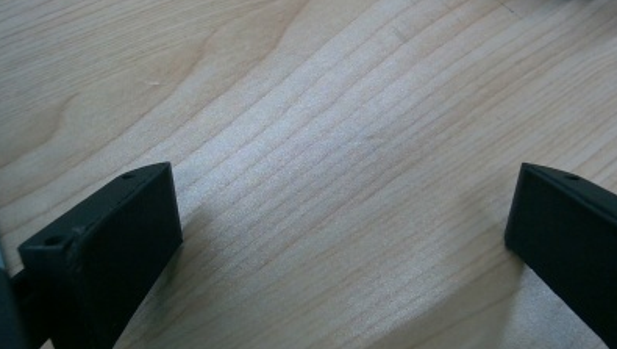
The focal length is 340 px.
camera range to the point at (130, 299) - 6.8 cm
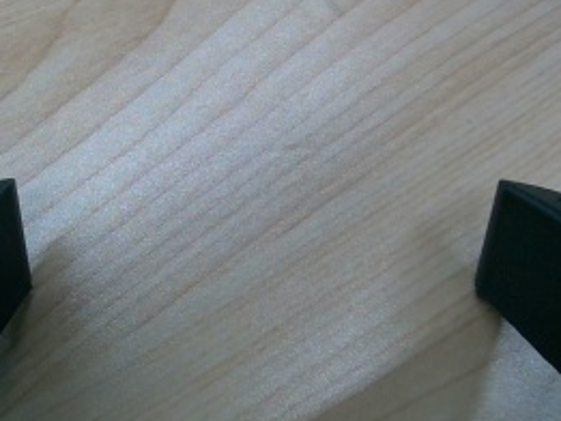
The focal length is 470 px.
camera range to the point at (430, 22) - 13.0 cm
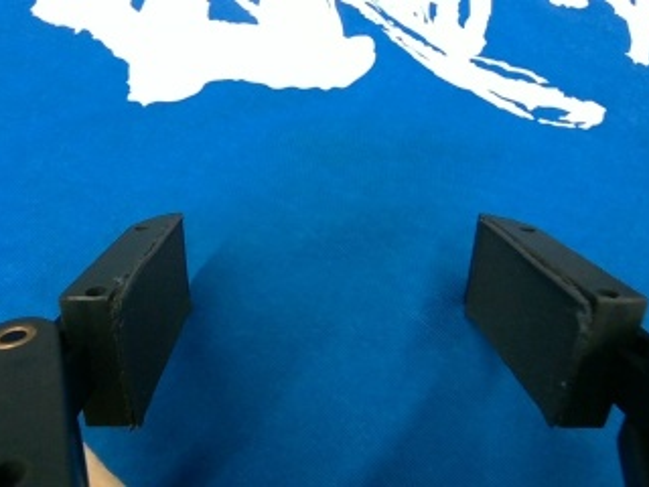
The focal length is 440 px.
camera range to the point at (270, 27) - 13.9 cm
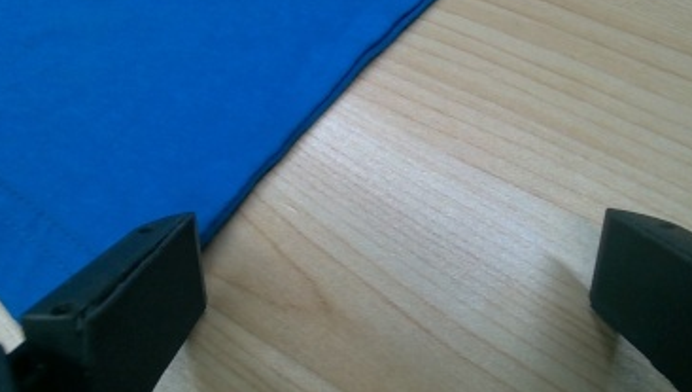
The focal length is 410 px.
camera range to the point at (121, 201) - 11.2 cm
